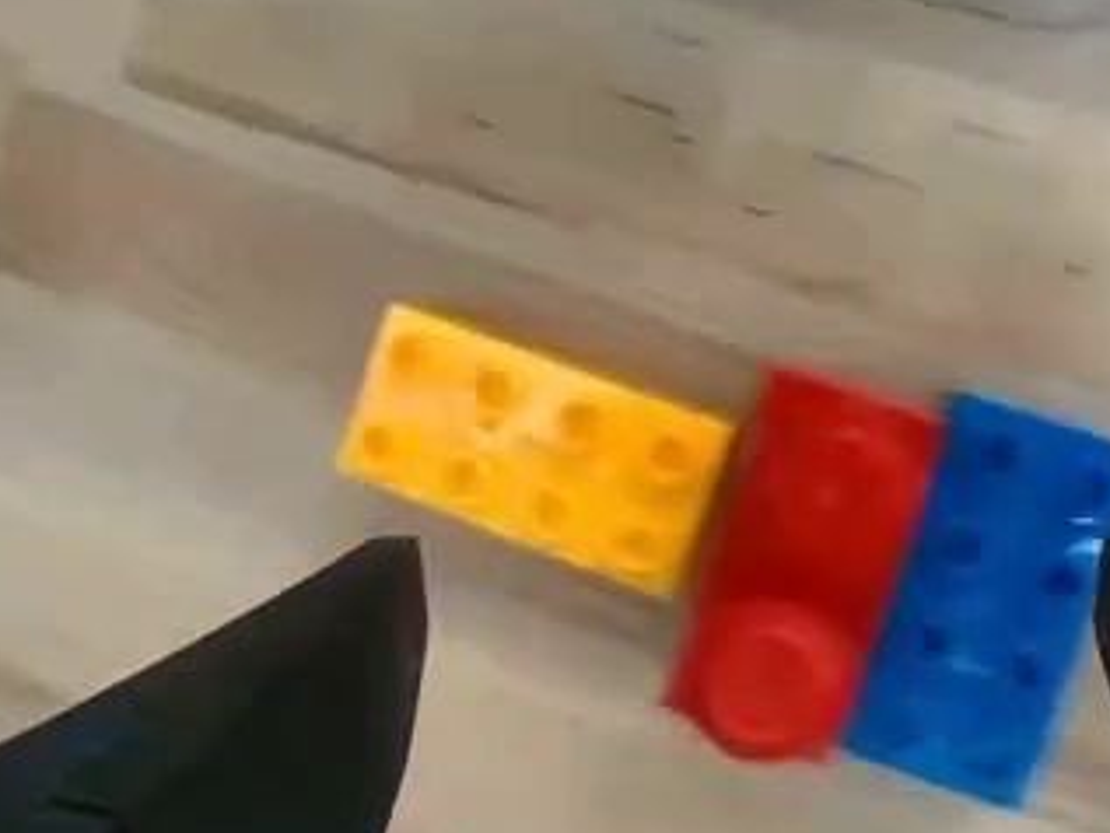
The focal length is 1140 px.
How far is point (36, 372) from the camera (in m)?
0.233
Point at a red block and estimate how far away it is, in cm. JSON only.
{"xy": [842, 449], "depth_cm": 18.6}
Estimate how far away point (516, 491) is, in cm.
20.0
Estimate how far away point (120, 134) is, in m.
0.229
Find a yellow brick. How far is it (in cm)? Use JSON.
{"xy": [498, 435], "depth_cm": 20.0}
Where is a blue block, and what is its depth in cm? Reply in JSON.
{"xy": [1038, 484], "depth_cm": 18.8}
